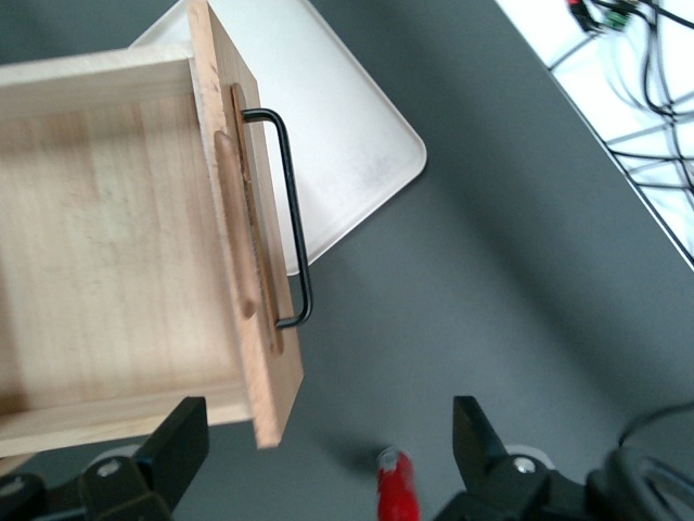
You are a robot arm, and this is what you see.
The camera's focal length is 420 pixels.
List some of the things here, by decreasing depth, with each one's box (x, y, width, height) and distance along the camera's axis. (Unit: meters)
1. white tray: [133, 0, 293, 274], 0.567 m
2. red marker: [377, 447, 44, 74], 0.499 m
3. wooden drawer: [0, 0, 303, 456], 0.376 m

